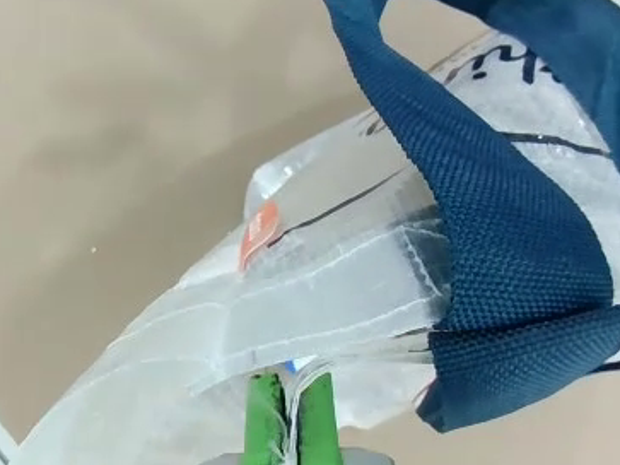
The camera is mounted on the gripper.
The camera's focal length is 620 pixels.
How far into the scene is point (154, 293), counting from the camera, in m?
That's 0.36 metres.

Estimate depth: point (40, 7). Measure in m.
Its depth is about 0.34 metres.

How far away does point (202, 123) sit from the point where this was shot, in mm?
I'd estimate 359 millimetres.

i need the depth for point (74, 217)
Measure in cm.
35 centimetres from the camera.

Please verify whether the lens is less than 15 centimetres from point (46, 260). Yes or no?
No.

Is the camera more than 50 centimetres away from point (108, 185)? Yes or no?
No.

